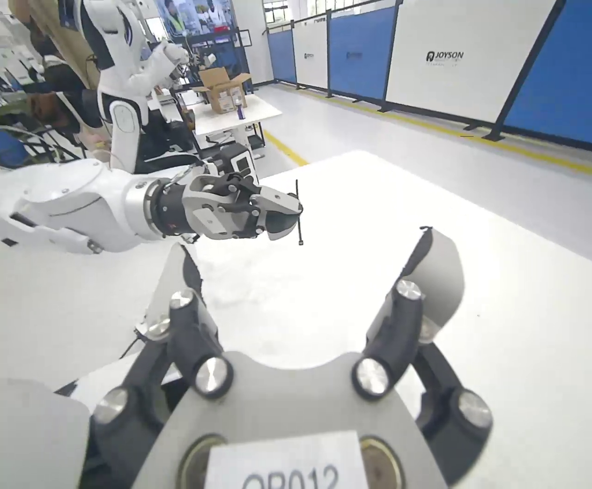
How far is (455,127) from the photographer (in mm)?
2104

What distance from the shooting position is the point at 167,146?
2.19 m

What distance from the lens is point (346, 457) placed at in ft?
0.14

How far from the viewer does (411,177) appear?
0.55 metres

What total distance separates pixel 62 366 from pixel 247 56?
5503 millimetres

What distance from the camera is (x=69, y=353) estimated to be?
3.458 ft

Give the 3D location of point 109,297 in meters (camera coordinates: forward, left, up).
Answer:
(1.275, 1.185, -0.393)

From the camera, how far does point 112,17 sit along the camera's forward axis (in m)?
0.98

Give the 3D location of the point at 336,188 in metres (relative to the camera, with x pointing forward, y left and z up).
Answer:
(0.551, -0.098, 0.122)

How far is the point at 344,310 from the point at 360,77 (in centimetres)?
356.3

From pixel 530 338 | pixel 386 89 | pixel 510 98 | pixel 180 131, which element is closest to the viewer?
pixel 530 338

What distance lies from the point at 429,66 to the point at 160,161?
2.72 m

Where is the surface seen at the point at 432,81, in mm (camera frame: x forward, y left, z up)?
(2133, -1363, 1570)

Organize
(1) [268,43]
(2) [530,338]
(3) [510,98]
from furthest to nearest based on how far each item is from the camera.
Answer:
1. (1) [268,43]
2. (3) [510,98]
3. (2) [530,338]

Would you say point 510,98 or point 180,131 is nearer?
point 510,98

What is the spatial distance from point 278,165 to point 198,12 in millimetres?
3836

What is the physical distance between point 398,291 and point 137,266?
1801 millimetres

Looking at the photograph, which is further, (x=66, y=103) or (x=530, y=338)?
(x=66, y=103)

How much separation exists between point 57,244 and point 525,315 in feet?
1.95

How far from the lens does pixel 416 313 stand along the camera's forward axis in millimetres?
75

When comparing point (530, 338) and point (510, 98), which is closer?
point (530, 338)

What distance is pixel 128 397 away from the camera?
64 millimetres

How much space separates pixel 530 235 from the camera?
1.224ft
